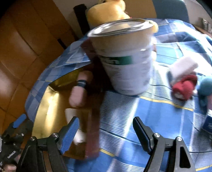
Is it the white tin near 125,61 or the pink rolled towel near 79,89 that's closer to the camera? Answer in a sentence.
Looking at the white tin near 125,61 and the pink rolled towel near 79,89, what sits nearer the lens is the white tin.

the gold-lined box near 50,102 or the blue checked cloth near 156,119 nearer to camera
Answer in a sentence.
Of the two, the gold-lined box near 50,102 and the blue checked cloth near 156,119, the one nearest the camera is the blue checked cloth.

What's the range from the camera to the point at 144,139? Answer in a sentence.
The distance from the camera to the point at 144,139 is 6.8 centimeters.

